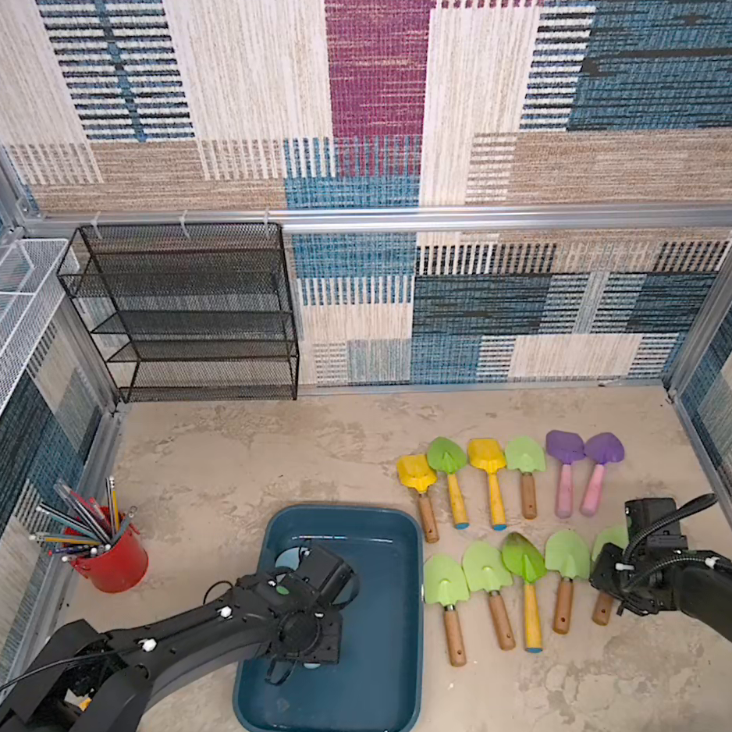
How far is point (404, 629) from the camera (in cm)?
89.7
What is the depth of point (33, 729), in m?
0.450
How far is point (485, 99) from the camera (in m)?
0.833
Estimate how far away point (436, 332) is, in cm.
117.8
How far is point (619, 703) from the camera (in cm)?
84.2
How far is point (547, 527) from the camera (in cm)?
103.5
